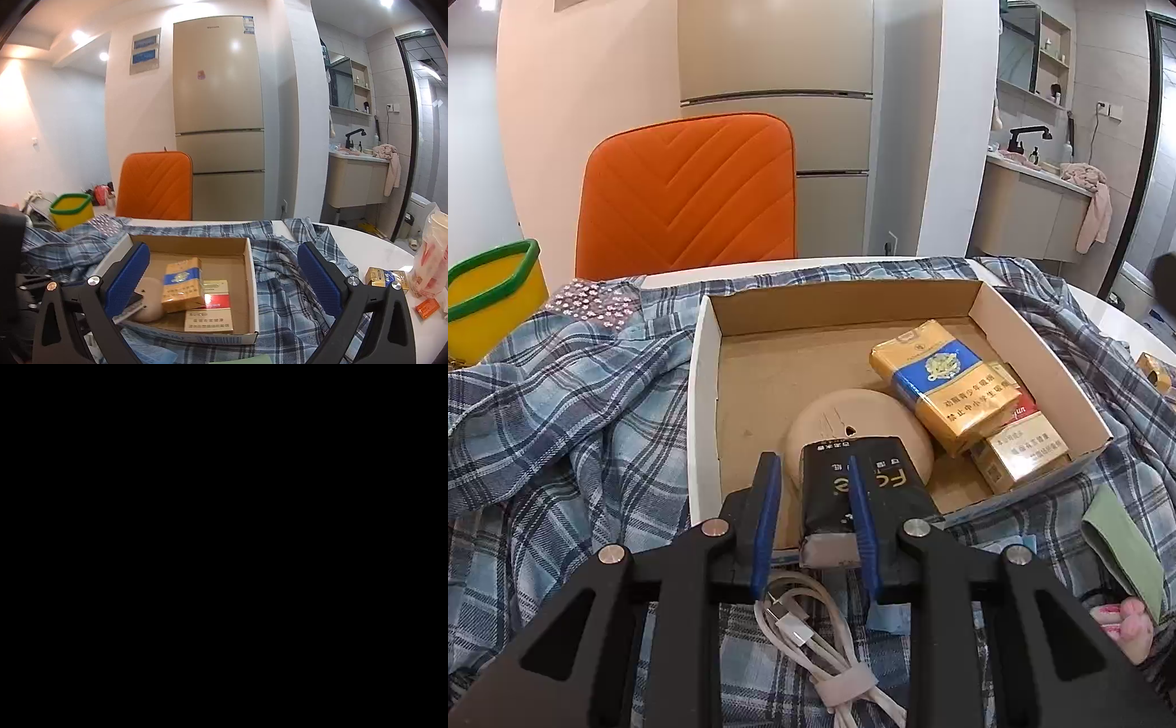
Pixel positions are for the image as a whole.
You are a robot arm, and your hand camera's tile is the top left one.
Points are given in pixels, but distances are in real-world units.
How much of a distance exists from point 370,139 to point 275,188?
122.9 centimetres

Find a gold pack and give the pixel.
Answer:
(386,277)

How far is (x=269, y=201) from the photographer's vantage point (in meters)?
1.688

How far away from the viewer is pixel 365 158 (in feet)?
3.474

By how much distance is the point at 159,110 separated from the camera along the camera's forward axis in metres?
1.441

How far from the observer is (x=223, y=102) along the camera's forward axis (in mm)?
955

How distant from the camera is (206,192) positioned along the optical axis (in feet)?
3.621

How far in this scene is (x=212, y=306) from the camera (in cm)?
18.2

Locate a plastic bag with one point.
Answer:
(435,256)

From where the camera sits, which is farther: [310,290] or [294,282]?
[294,282]

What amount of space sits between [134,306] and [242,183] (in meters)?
0.957

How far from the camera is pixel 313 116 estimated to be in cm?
102.2

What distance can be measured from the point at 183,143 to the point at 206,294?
93.1cm

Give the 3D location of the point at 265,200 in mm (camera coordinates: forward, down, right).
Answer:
(1678, 177, 406)

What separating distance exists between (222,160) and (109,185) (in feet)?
8.342

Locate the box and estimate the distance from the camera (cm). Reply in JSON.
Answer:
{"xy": [251, 285], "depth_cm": 20.8}

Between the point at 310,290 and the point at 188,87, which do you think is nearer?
the point at 310,290

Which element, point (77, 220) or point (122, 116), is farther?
point (122, 116)

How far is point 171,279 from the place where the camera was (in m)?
0.214

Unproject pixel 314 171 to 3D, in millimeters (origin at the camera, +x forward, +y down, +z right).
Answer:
(1123, -83, 632)
